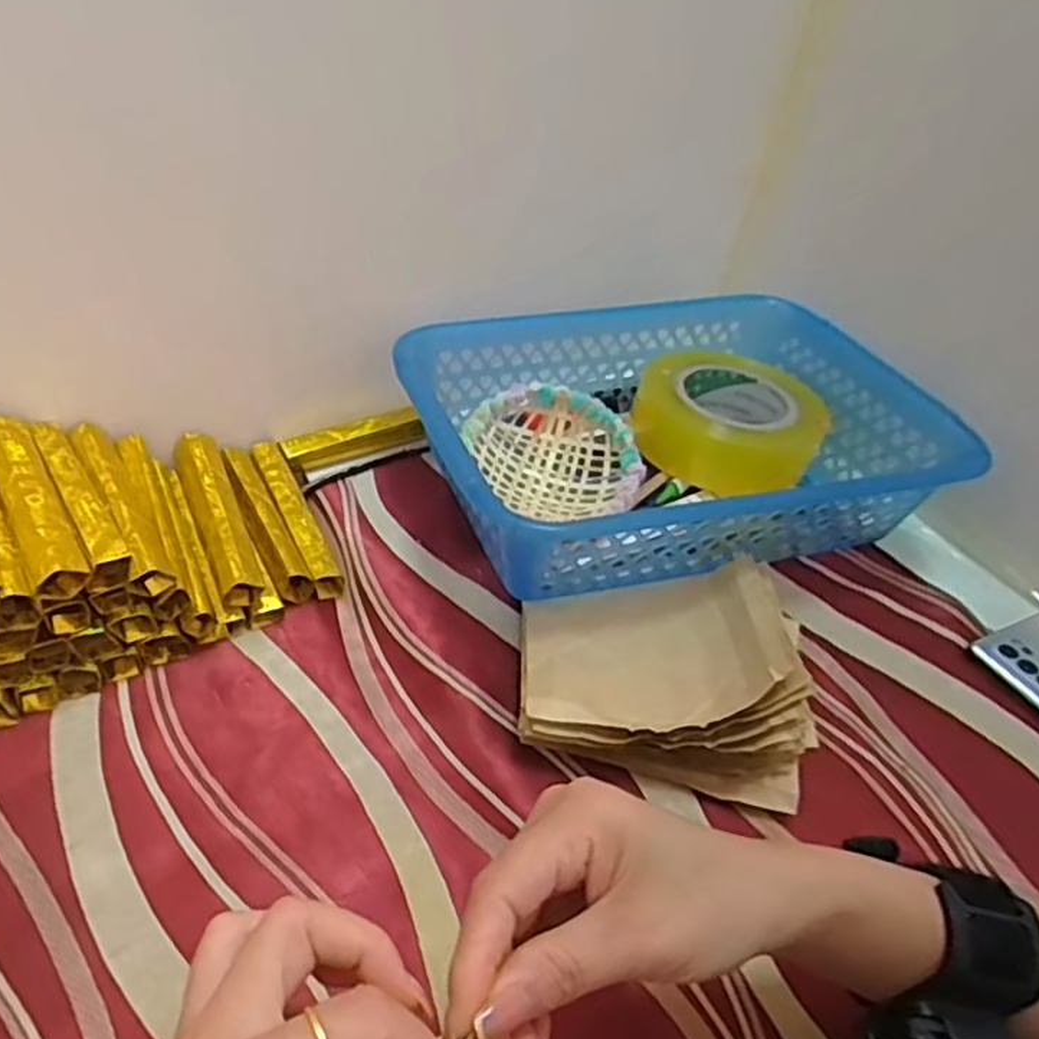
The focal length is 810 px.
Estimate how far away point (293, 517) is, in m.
0.533
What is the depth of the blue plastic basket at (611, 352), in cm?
55.2
